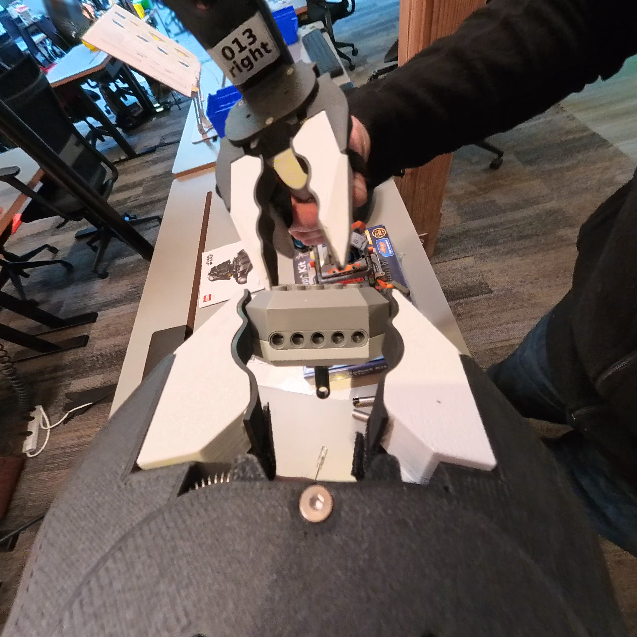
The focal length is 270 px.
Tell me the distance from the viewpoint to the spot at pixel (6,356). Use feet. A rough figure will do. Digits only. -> 5
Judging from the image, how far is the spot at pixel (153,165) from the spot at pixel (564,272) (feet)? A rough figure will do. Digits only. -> 12
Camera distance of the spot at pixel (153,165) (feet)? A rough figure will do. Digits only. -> 9
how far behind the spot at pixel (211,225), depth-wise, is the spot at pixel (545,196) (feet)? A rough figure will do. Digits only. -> 2
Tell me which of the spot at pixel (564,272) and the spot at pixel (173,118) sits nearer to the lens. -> spot at pixel (564,272)
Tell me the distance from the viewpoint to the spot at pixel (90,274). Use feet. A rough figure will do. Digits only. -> 7
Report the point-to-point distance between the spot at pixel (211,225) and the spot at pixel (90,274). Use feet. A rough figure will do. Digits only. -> 6
